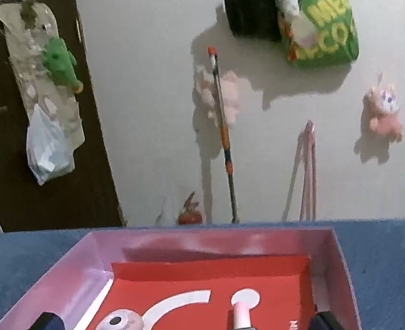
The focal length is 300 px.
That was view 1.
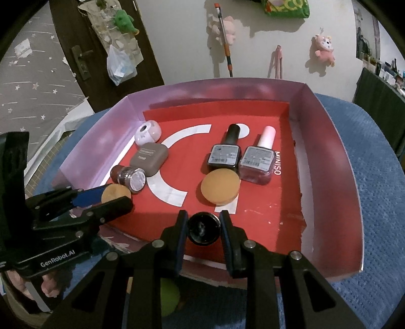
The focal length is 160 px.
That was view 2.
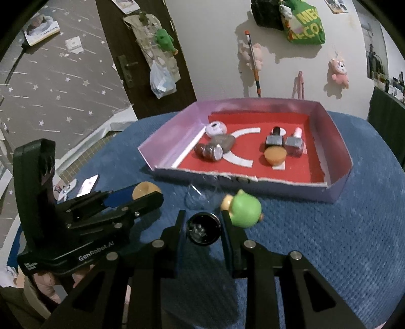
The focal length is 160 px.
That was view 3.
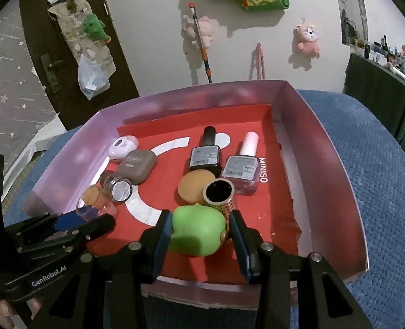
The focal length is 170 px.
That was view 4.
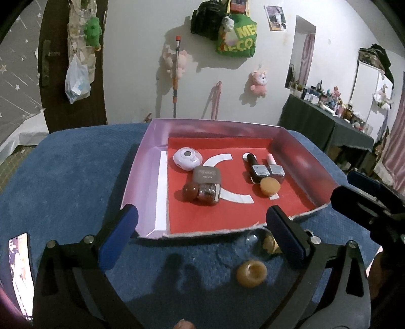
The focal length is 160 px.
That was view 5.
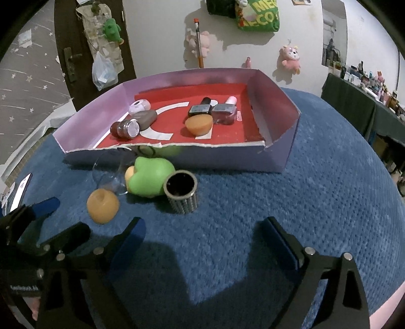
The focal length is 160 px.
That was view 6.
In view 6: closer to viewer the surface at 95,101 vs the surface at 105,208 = surface at 105,208
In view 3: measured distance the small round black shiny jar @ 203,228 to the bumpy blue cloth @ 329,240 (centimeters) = 15.1
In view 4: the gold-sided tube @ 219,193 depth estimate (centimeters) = 14.1
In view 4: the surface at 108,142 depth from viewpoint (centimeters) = 29.3
